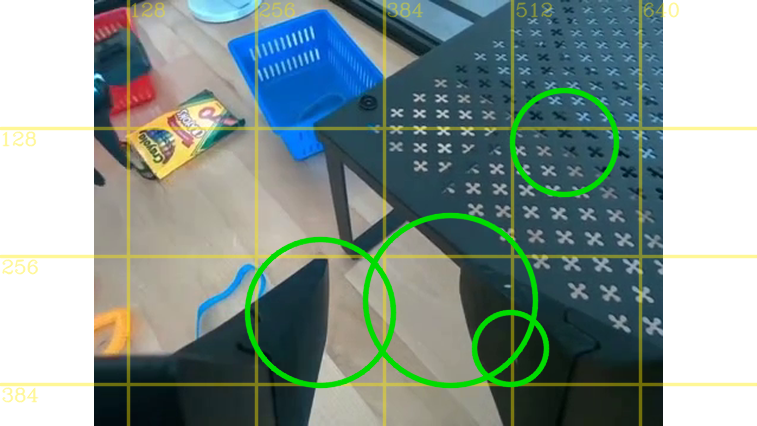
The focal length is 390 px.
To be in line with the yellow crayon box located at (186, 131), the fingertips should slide 0.196 metres to the left.
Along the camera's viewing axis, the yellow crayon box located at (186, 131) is 0.396 metres out.
